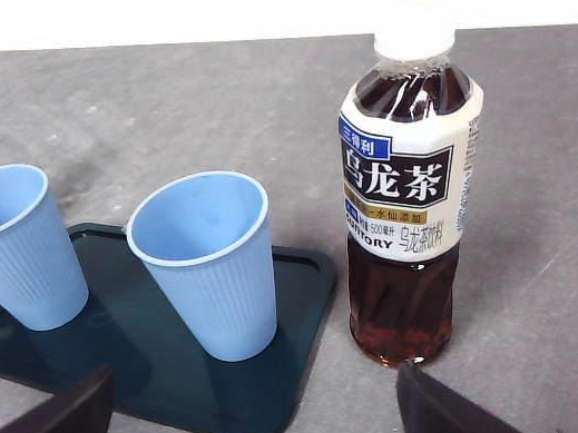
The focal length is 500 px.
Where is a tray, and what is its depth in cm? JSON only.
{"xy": [146, 374], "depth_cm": 33.9}
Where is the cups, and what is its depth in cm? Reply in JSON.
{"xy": [8, 246], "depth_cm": 31.9}
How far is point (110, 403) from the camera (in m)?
0.121
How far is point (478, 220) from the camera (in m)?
0.390
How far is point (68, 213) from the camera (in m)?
0.490
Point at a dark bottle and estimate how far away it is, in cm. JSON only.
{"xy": [404, 207], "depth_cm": 22.0}
